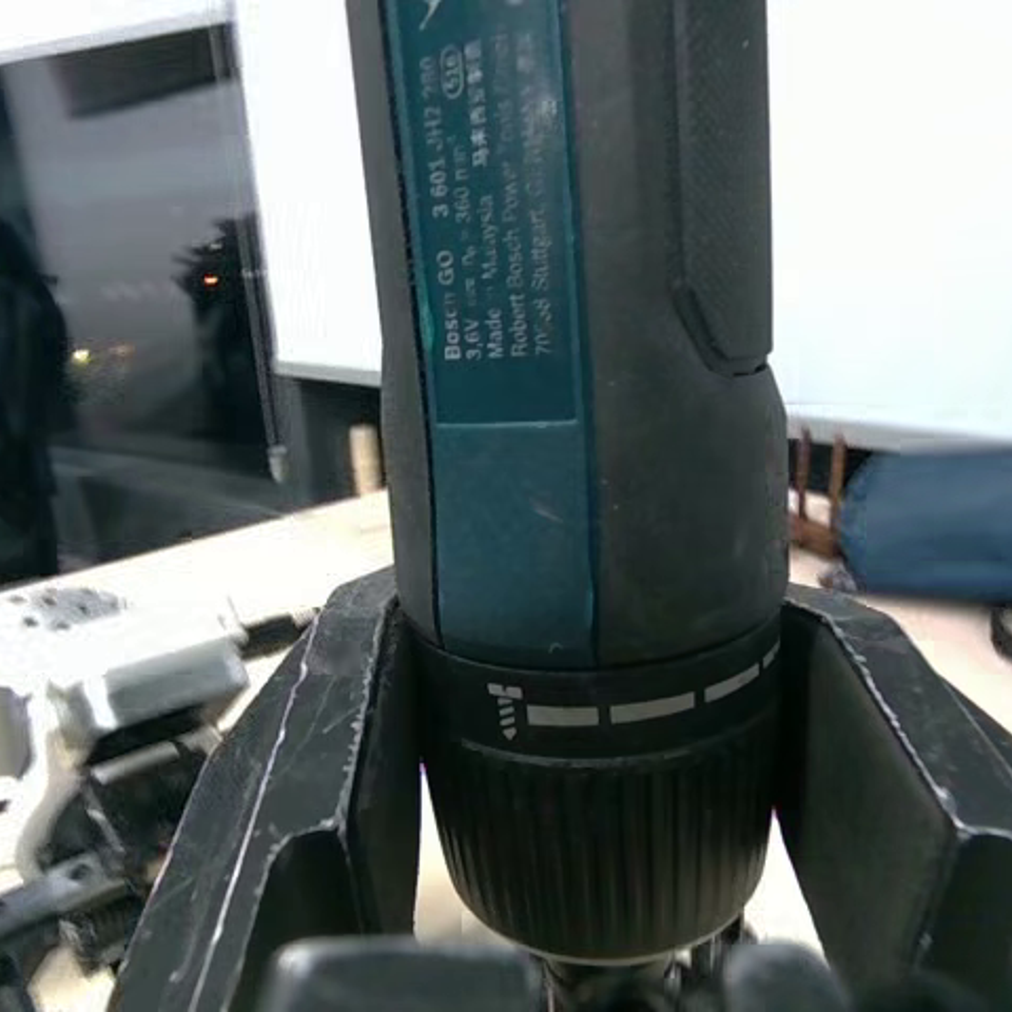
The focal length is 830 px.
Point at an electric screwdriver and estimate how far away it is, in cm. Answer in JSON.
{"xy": [568, 148], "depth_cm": 6.1}
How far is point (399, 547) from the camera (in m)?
0.07
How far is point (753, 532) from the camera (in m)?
0.07
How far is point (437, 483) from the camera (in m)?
0.07
